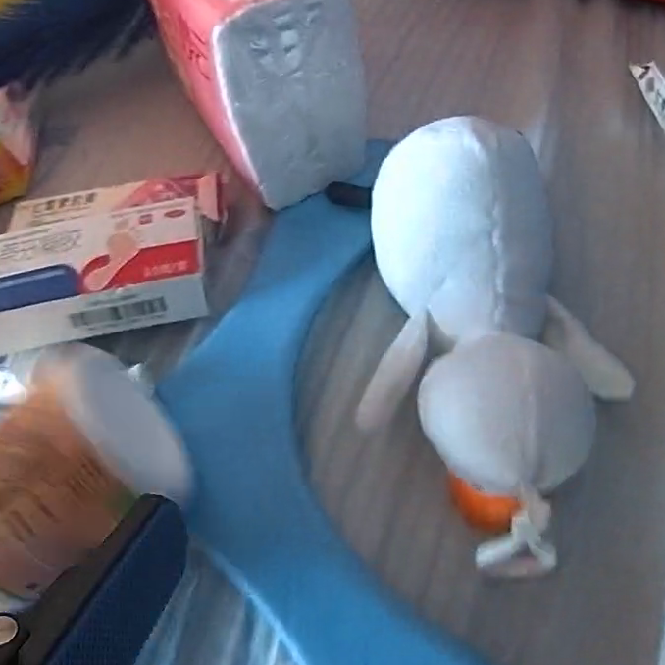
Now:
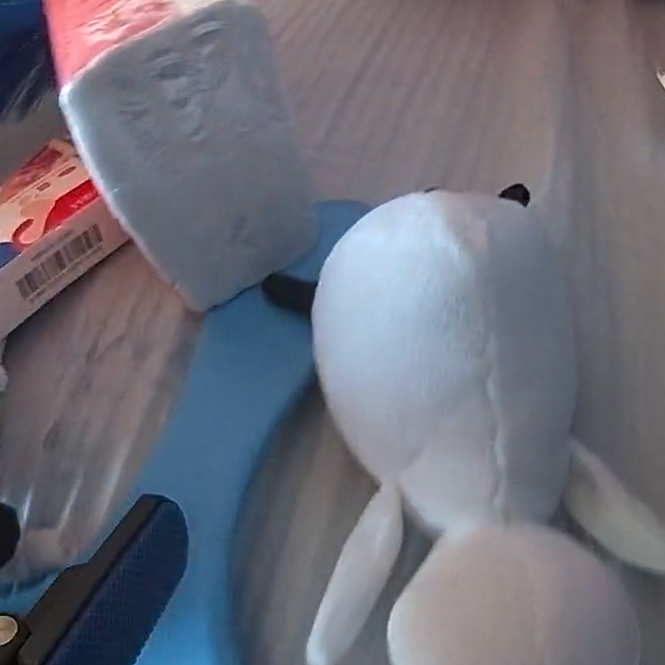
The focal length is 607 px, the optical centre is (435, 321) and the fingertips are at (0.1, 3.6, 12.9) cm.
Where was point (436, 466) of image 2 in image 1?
[455, 290]
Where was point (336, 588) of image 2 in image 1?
[378, 376]
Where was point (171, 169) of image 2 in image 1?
[275, 96]
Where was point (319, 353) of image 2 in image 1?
[374, 222]
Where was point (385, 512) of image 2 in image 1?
[416, 328]
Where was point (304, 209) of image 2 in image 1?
[359, 140]
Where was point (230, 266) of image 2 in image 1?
[302, 175]
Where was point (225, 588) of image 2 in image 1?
[288, 396]
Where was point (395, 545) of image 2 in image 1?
[421, 353]
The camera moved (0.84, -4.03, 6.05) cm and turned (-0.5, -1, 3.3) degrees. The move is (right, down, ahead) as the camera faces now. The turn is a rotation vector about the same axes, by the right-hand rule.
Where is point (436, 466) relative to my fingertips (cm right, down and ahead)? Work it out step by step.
Same point in image 1: (455, 290)
Lens distortion: small
Without the rotation = (455, 290) rotated by (0.5, 1, -3.3) degrees = (464, 283)
Parallax in y = 283 − 466 = -183 px
Pixels from centre = 283 − 321 = -38 px
Depth = (focal length × move down − pixels from centre × move ahead) / parallax = (607 × (-4.03) − (-38) × 6.05) / (-183) = (-2446.21 − (-229.9)) / (-183) = -2216.31 / (-183) = 12.1 cm
Right of the camera = (x − centre x) × depth / focal length = (436 − 435) × 12.1 / 607 = 0.0 cm
Down from the camera = (y − centre y) × depth / focal length = (466 − 321) × 12.1 / 607 = 2.9 cm
From the fingertips = (right, down, depth) − fingertips = (0.0, 2.9, 12.1) − (0.1, 3.6, 12.9) = (-0.1, -0.7, -0.8) cm
Between the fingers? yes
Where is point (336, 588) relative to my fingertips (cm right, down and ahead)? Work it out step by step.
Same point in image 1: (378, 376)
Lens distortion: too large to triangulate
Depth by eye ≈ 12.5 cm
Right of the camera ≈ -2.2 cm
Down from the camera ≈ 6.0 cm
From the fingertips = (right, down, depth) − fingertips = (-2.2, 6.0, 12.5) − (0.1, 3.6, 12.9) = (-2.3, 2.4, -0.4) cm
Between the fingers? no
